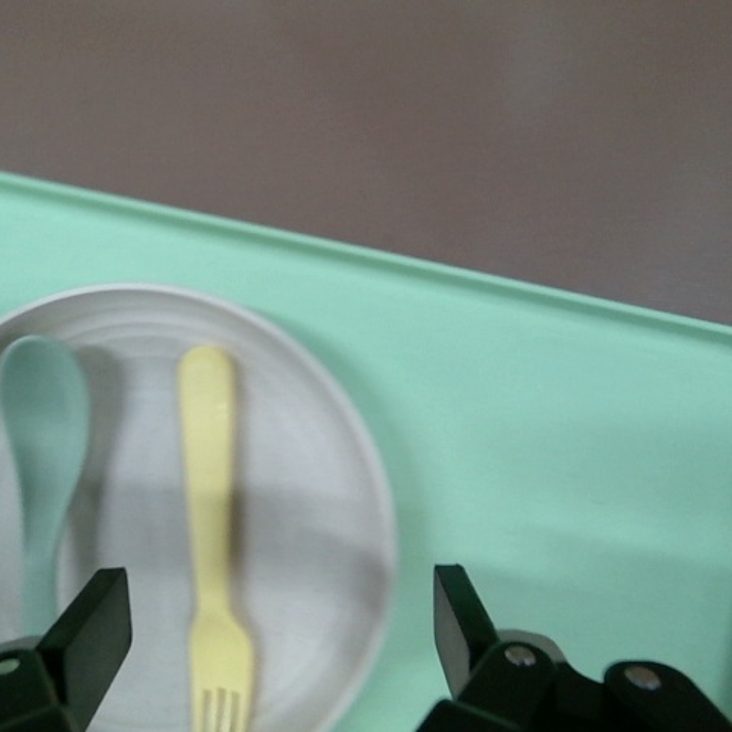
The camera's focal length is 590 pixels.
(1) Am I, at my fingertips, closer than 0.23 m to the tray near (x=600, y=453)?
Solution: Yes
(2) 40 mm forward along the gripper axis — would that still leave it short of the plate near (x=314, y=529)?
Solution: Yes
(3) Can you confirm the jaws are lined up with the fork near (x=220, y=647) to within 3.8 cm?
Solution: No
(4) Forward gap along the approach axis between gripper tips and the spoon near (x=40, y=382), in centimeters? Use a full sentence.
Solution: In the pointing direction, the distance still to close between the jaws and the spoon near (x=40, y=382) is 6.9 cm.
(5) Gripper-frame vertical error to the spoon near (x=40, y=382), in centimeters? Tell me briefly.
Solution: Go 4.7 cm up.
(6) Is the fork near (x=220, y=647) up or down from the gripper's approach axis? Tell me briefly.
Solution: It's down in the gripper's frame.
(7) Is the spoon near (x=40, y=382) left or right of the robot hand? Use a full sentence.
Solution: In the photo, the spoon near (x=40, y=382) is found to the left of the gripper.
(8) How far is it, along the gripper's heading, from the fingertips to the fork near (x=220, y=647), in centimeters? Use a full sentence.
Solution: The remaining forward travel before the fingers are even with the fork near (x=220, y=647) is 6.3 cm.
